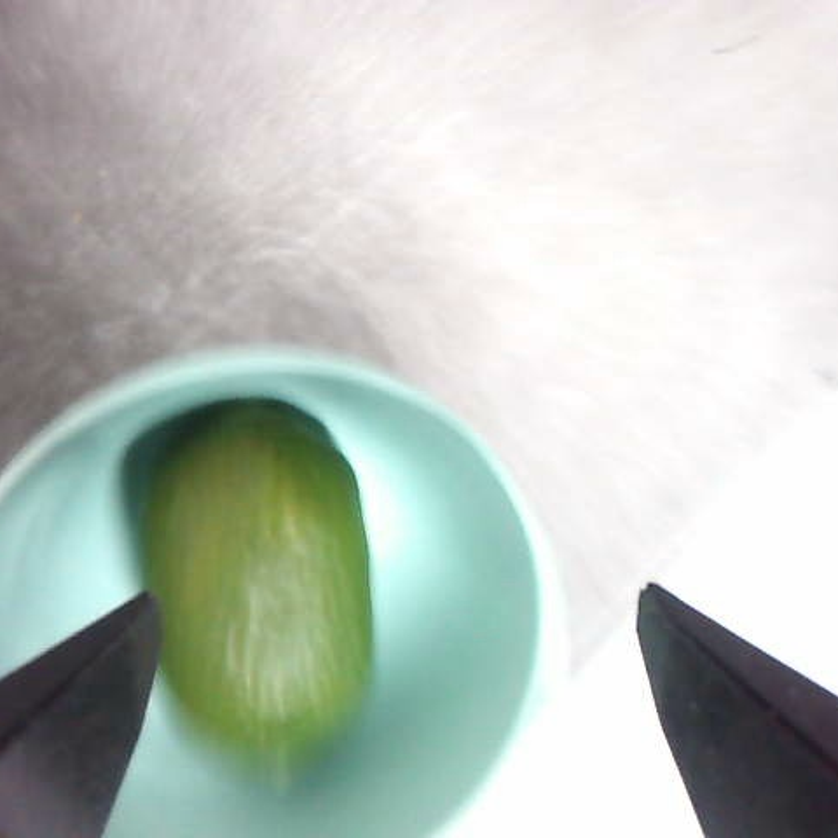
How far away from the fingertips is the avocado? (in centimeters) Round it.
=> about 5 cm
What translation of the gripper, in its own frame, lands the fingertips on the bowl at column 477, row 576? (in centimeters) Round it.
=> right: 2 cm / down: 3 cm / forward: 6 cm
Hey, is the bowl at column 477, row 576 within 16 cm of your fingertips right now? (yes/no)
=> yes
